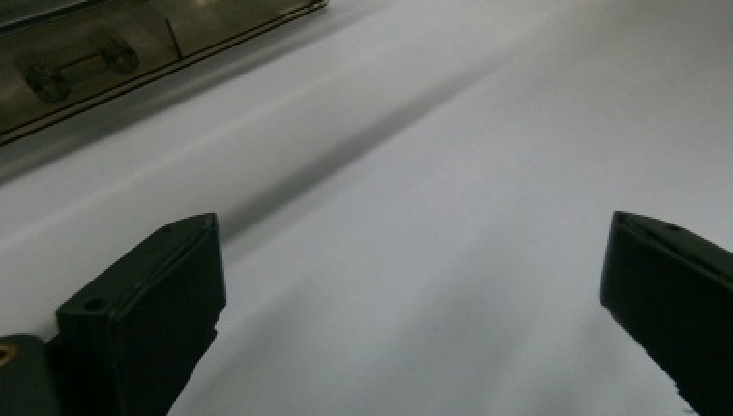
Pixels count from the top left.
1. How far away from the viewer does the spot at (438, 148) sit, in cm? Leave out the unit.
16
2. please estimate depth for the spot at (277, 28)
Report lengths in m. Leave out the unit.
0.20
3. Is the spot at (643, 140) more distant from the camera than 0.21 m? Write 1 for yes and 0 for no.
0
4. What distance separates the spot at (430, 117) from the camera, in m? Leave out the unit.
0.17
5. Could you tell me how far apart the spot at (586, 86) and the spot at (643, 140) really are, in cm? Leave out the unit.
4
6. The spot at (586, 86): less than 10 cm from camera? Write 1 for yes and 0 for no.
0
